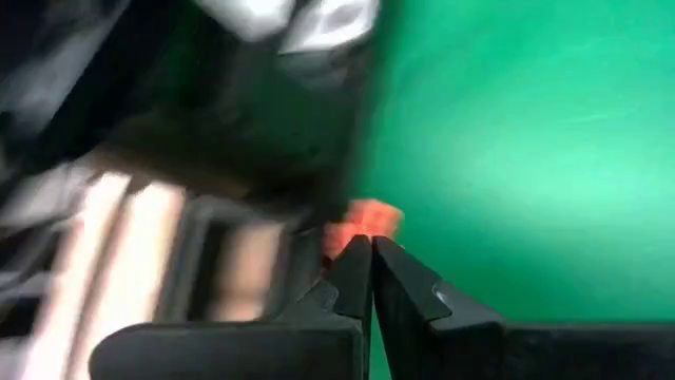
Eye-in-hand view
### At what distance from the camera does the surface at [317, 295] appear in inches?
roughly 2.7 inches

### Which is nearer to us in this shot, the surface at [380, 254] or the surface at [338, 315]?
the surface at [338, 315]

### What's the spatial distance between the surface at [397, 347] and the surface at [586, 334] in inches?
roughly 1.9 inches

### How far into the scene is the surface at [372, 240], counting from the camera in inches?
roughly 4.0 inches

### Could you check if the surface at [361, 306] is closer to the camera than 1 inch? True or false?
false

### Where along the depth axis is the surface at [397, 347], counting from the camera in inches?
roughly 3.0 inches

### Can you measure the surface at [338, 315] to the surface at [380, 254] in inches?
roughly 1.3 inches

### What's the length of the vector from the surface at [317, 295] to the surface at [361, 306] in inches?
roughly 0.4 inches

